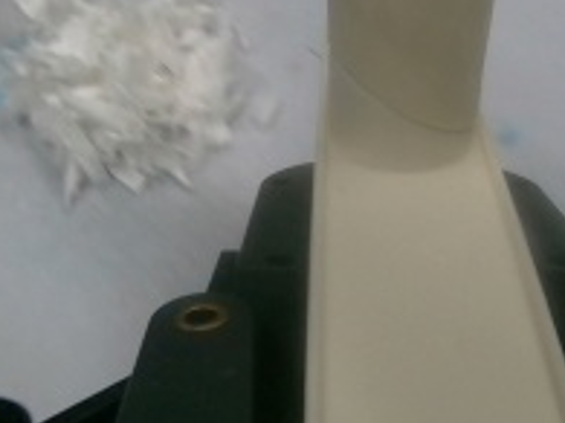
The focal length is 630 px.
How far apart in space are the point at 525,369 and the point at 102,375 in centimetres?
14.3

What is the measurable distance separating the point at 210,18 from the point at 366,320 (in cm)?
21.7

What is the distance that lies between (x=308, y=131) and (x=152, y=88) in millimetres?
60

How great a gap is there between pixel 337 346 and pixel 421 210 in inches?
0.99

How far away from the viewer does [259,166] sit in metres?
0.234

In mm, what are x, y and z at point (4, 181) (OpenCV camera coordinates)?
(-100, -11, 238)

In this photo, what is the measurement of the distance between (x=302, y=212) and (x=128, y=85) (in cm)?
15.3

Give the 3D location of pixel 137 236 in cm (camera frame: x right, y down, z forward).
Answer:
(-4.8, 0.8, 21.7)

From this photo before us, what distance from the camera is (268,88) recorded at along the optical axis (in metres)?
0.263

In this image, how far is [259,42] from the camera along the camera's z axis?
0.932ft

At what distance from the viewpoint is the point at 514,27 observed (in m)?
0.282

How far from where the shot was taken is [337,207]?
0.292 ft

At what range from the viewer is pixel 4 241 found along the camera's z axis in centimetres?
22.0

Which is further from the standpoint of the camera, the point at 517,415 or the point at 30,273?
the point at 30,273

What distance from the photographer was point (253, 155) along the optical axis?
238 millimetres

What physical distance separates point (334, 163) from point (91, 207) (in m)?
0.151

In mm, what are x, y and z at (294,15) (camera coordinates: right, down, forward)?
(6, -93, 297)

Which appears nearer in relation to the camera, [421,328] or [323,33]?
[421,328]

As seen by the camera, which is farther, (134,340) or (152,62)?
(152,62)

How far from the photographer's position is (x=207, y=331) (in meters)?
0.071

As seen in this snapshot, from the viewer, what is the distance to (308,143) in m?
0.240

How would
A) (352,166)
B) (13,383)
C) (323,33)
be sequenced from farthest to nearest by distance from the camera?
(323,33), (13,383), (352,166)

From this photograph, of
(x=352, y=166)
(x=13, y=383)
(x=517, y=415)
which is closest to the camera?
(x=517, y=415)
